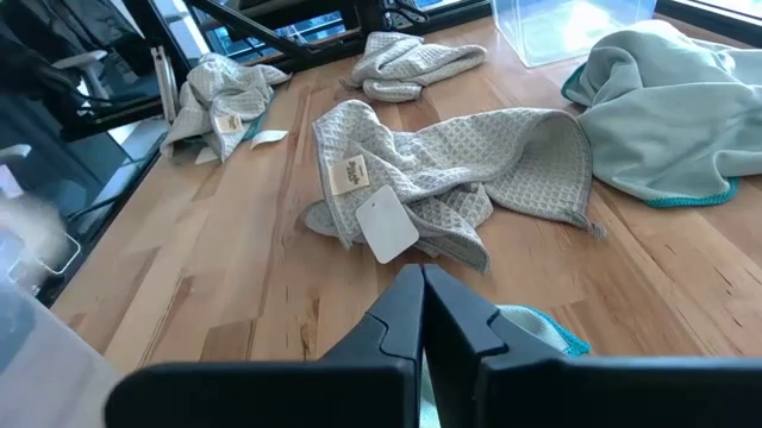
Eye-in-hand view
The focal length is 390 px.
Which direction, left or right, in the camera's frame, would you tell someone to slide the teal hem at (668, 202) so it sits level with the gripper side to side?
left
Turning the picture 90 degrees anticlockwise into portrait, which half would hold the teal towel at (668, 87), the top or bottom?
top
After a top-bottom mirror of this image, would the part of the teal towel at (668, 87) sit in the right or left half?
right
